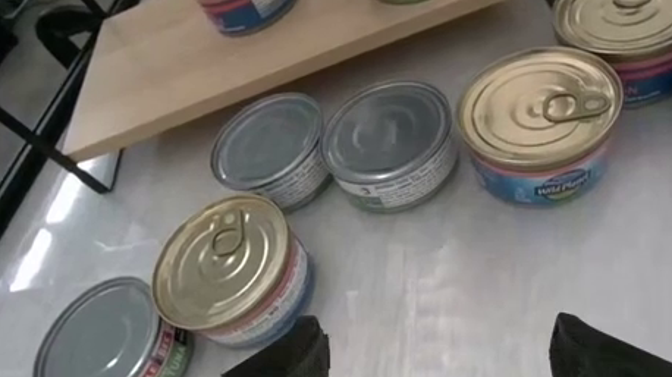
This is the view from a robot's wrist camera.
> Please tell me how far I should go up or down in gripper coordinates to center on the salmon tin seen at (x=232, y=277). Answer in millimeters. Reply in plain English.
It's 45 mm down in the gripper's frame.
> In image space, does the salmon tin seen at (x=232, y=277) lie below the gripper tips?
No.
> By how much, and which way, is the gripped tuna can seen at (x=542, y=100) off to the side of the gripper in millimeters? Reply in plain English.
Just about 70 mm to the right.
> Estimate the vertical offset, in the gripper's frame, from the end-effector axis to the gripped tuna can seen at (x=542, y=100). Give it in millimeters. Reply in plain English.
Nudge it 49 mm up.
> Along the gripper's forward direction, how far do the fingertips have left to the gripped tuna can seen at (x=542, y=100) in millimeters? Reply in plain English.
It's 176 mm.
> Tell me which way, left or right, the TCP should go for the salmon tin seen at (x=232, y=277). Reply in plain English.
From what I can see, left.
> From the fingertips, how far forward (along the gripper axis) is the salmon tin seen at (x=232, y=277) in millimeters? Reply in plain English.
Something like 149 mm.
